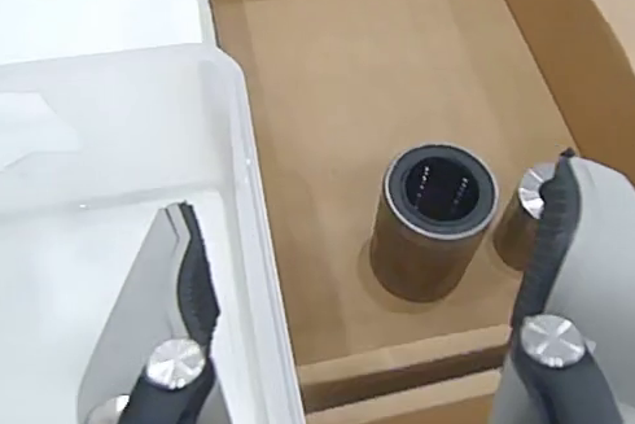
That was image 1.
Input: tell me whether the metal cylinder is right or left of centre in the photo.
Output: right
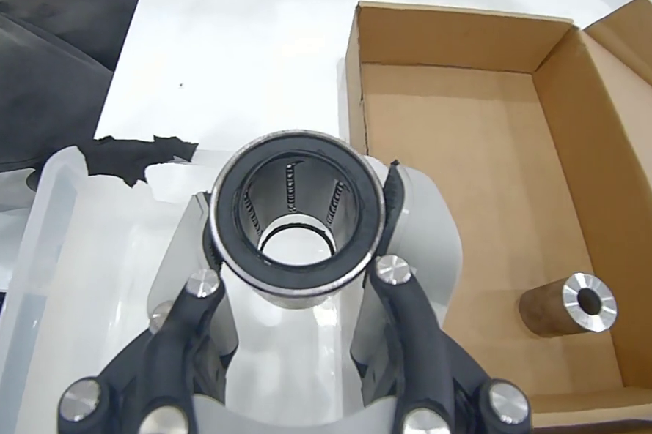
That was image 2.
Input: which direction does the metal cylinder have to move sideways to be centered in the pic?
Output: left
